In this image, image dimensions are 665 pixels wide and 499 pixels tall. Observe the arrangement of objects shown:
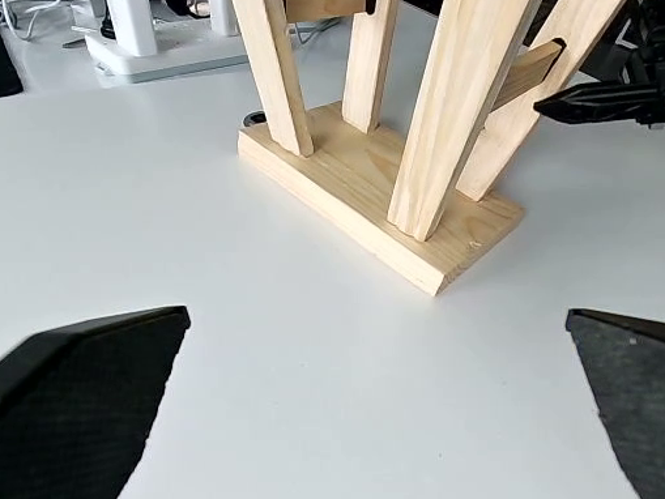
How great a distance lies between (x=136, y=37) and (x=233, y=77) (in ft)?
0.344

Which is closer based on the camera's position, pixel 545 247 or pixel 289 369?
pixel 289 369

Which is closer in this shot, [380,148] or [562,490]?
[562,490]

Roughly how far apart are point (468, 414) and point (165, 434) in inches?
6.62

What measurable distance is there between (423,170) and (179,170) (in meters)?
0.225

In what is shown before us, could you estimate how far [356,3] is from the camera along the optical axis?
33.7 cm

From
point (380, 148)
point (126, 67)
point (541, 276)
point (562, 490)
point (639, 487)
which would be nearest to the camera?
point (639, 487)

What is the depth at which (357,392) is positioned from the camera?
0.747 ft

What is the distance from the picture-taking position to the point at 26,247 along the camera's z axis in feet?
0.947

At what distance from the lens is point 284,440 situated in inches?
8.05

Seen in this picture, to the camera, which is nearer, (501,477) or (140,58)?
(501,477)

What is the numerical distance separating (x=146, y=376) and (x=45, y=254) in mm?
259

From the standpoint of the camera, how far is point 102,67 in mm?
510

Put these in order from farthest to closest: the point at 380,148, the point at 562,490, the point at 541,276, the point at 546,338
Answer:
1. the point at 380,148
2. the point at 541,276
3. the point at 546,338
4. the point at 562,490

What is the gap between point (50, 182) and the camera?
0.344m

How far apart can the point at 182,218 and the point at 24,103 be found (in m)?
0.239

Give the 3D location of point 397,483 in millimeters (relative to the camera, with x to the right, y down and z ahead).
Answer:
(33, 122, 192)

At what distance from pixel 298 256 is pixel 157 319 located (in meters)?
0.225

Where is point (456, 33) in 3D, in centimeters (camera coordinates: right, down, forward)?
(6.3, -10.8, 20.8)

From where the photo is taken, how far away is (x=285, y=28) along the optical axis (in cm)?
30.0

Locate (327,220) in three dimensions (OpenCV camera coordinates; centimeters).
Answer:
(-0.4, -2.4, 34.5)

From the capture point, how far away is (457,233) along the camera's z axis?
314 mm

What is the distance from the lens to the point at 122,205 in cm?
33.2
